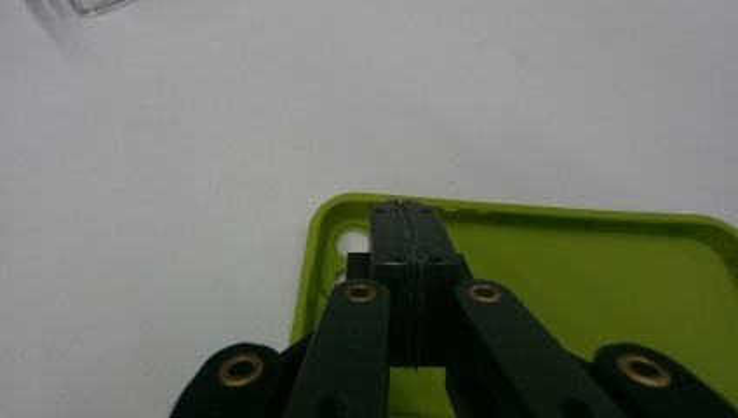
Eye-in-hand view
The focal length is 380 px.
Question: Please report the distance between the lens and pixel (599, 323).
Answer: 128 mm

Question: What is the distance between the camera and pixel (545, 286)?
Answer: 136 mm

Question: From this vantage point, how far off is pixel (545, 279)?
Answer: 137 mm

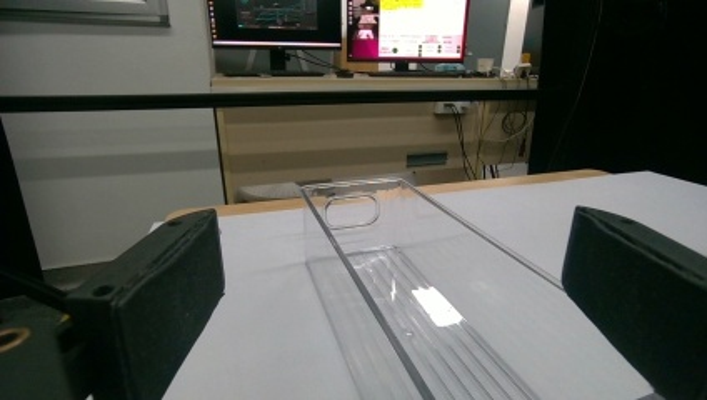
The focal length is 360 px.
Question: Please report the distance between the lens and pixel (237, 167).
Answer: 1446 mm

Question: What is the distance between the camera and pixel (482, 284)?
Answer: 242 mm

Question: From this vantage point, how far off is pixel (649, 185)?
Answer: 567 mm

